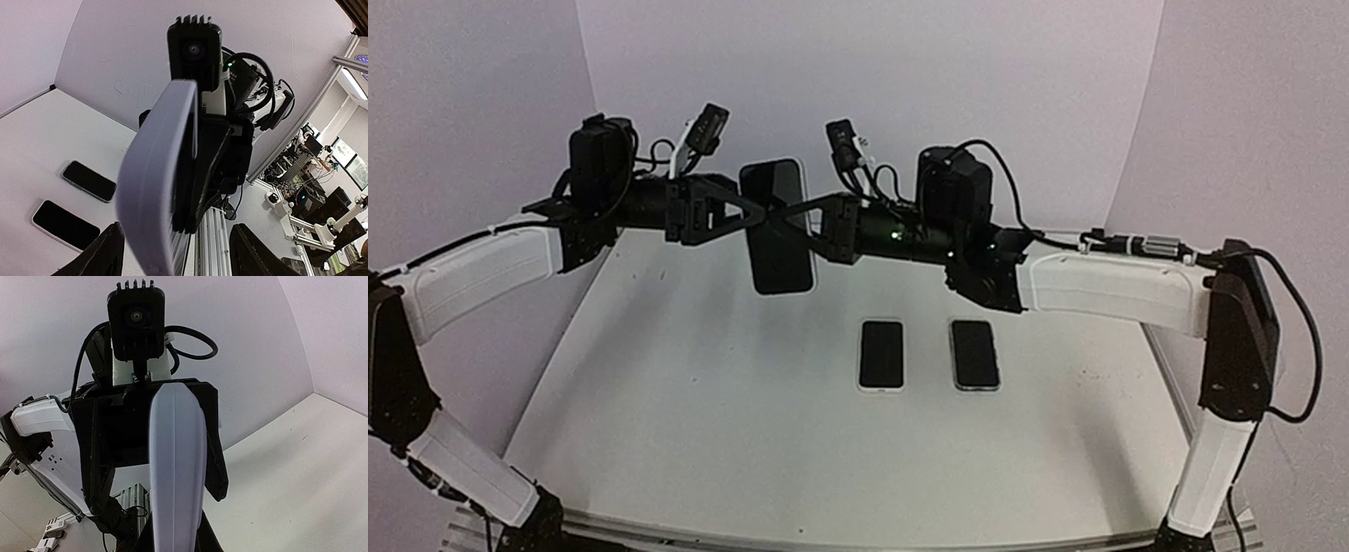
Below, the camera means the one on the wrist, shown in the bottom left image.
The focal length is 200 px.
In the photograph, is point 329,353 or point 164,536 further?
point 329,353

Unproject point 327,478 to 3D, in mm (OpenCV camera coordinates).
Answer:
(341, 149, 353)

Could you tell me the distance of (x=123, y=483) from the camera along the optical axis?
0.66m

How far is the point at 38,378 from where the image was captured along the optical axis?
485 millimetres

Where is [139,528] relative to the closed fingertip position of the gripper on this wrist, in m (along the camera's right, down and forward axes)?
(-0.118, 0.281, 0.413)

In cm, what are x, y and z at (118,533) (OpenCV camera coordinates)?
(-16.9, 32.8, 45.8)

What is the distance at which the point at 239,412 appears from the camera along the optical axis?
622 mm

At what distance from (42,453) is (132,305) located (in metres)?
0.42

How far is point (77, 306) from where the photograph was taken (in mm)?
438

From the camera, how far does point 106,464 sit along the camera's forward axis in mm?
140

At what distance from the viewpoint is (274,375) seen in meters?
0.60

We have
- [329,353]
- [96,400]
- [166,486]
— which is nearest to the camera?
[166,486]

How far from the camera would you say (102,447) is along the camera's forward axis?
136 millimetres

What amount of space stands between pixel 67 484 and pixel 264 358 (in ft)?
2.16

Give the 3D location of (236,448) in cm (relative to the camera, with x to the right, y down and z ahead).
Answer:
(18.5, 11.2, 62.2)

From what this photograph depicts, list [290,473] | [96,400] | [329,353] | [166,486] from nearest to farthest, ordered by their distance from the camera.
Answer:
[166,486] → [96,400] → [290,473] → [329,353]

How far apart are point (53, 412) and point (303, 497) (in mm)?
524

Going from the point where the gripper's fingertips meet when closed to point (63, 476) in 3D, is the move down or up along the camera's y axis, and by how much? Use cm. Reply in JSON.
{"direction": "down", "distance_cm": 9.2}

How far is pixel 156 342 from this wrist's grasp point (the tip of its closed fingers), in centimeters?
11.2

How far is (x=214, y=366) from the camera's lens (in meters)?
0.56

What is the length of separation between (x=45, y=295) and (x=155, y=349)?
541mm

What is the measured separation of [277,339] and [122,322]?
59.6cm

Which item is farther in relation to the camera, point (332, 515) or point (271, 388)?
point (271, 388)

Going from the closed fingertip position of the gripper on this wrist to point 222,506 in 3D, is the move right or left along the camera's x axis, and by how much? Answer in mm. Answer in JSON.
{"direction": "right", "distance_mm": 109}

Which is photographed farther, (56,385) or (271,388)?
(271,388)

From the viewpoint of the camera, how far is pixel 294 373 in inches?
24.03

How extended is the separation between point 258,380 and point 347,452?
0.35 metres
